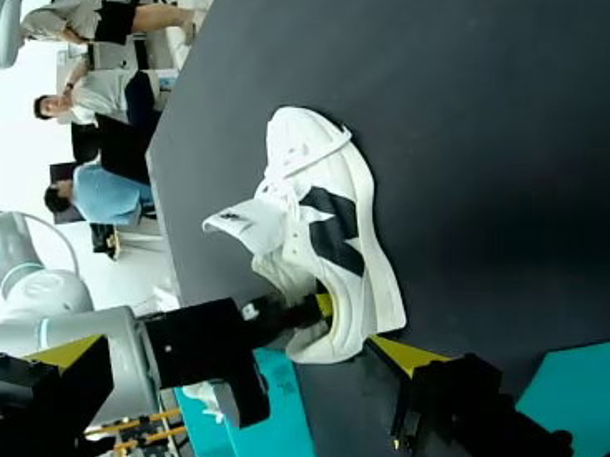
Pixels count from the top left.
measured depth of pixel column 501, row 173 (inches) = 10.0
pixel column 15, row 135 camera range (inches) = 99.5
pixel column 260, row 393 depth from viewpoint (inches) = 10.3
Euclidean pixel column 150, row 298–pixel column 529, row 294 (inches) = 128.5
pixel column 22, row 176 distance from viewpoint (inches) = 99.5
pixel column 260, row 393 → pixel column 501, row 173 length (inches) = 10.3
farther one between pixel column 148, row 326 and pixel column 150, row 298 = pixel column 150, row 298
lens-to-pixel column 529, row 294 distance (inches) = 9.7
